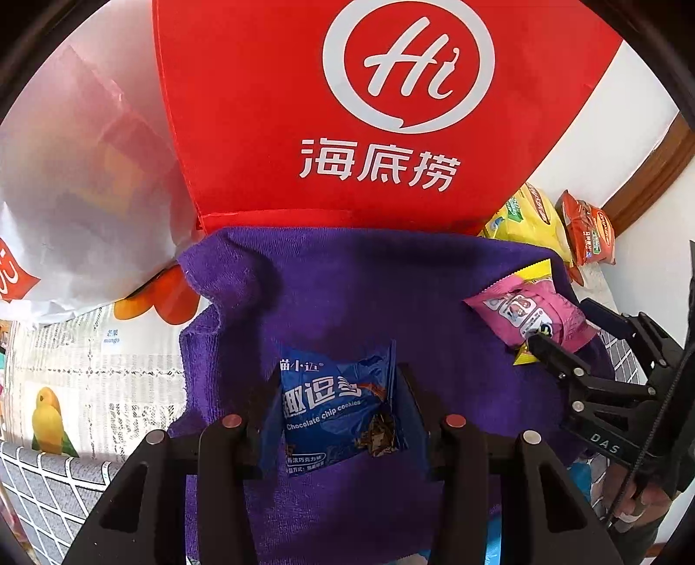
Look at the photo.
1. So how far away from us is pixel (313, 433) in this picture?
It's roughly 97 mm from the lens.
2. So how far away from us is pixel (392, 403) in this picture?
It's roughly 107 mm from the lens.
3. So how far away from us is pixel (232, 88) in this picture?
It's roughly 81 mm from the lens.
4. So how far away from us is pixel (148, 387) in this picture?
It's roughly 140 mm from the lens.
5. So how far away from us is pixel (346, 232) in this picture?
It's roughly 177 mm from the lens.
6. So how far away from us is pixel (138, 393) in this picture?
It's roughly 136 mm from the lens.
